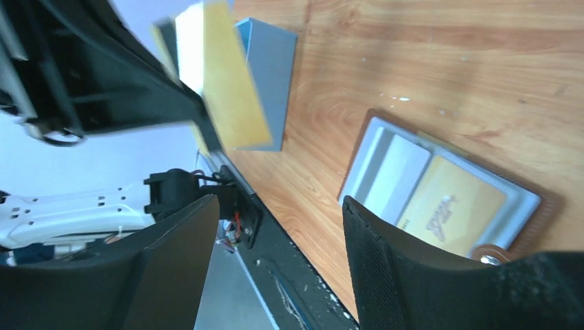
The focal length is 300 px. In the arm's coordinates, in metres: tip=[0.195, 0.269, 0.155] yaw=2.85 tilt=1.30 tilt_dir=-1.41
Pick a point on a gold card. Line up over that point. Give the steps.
Gold card: pixel (455, 204)
Spot straight below the gripper: (429, 206)
Error right in the image ≈ 0.019 m
Error up in the image ≈ 0.002 m
Image right, in the arm's axes = (cos(yaw), sin(yaw)) = (cos(2.85), sin(2.85)) = (-0.958, 0.287)
Image up, in the arm's axes = (-sin(yaw), cos(yaw)) = (-0.287, -0.958)
Move = error right × image right + error up × image up = 0.019 × (-0.958, 0.287) + 0.002 × (-0.287, -0.958) = (-0.019, 0.004) m
Goal = tip + move = (0.195, 0.269) + (-0.019, 0.004) = (0.176, 0.273) m
Length of the move = √((-0.019)² + 0.004²) = 0.019 m
Lined up to begin with (within 0.02 m)? 0.019 < 0.02, so yes
